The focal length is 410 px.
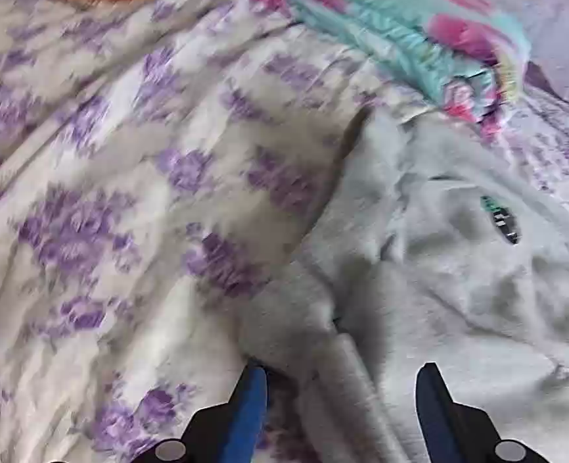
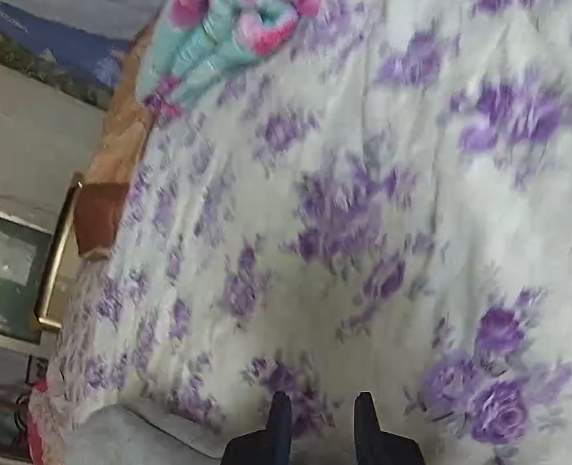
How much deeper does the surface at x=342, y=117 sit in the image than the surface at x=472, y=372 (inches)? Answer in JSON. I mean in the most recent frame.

{"value_in": 4.2}

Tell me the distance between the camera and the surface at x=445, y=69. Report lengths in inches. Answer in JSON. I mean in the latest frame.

{"value_in": 6.8}

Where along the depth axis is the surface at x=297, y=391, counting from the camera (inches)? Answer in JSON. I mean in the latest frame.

{"value_in": 7.0}

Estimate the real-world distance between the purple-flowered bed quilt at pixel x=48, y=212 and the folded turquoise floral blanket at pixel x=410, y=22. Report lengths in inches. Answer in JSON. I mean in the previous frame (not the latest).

{"value_in": 18.7}

